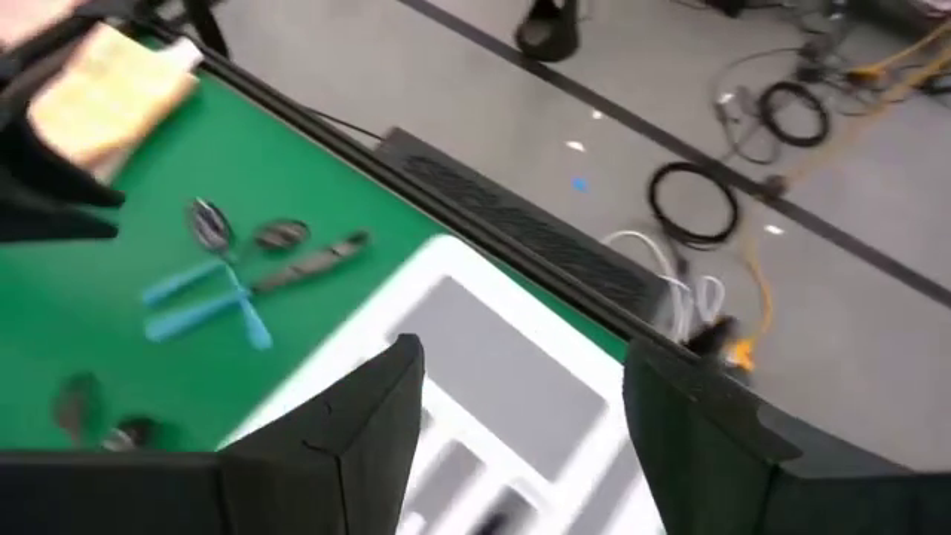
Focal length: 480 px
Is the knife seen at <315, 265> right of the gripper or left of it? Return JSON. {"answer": "left"}
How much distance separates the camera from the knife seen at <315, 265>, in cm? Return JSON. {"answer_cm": 49.1}
